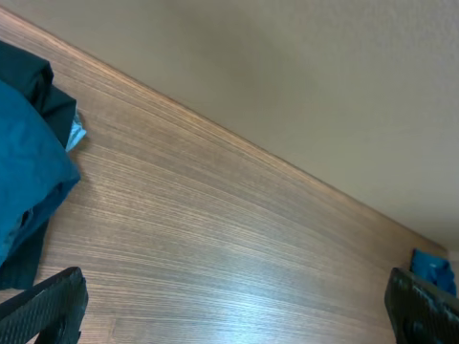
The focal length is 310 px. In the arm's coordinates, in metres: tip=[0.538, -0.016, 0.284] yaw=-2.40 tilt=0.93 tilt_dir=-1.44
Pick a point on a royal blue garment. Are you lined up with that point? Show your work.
Royal blue garment: at (5, 173)
Where the gripper would land if it went straight down: (66, 261)
Error right in the image: about -0.064 m
Error up in the image: about 0.066 m
Image right, in the arm's axes = (cos(yaw), sin(yaw)) = (cos(-2.40), sin(-2.40)) = (-0.737, -0.675)
Image up, in the arm's axes = (-sin(yaw), cos(yaw)) = (0.675, -0.737)
Move = error right * image right + error up * image up = -0.064 * (-0.737, -0.675) + 0.066 * (0.675, -0.737) = (0.092, -0.005) m
Goal = tip + move = (0.538, -0.016) + (0.092, -0.005) = (0.630, -0.021) m
Distance to move = sqrt(0.092^2 + (-0.005)^2) = 0.092 m
Lined up (within 0.02 m)? 0.092 >= 0.02, so no
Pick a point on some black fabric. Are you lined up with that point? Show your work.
Black fabric: at (18, 67)
Where the gripper would land if it went straight down: (66, 261)
Error right in the image: about -0.070 m
Error up in the image: about 0.163 m
Image right, in the arm's axes = (cos(yaw), sin(yaw)) = (cos(-2.40), sin(-2.40)) = (-0.737, -0.675)
Image up, in the arm's axes = (-sin(yaw), cos(yaw)) = (0.675, -0.737)
Move = error right * image right + error up * image up = -0.070 * (-0.737, -0.675) + 0.163 * (0.675, -0.737) = (0.162, -0.073) m
Goal = tip + move = (0.538, -0.016) + (0.162, -0.073) = (0.700, -0.089) m
Distance to move = sqrt(0.162^2 + (-0.073)^2) = 0.178 m
Lined up (within 0.02 m)? 0.178 >= 0.02, so no
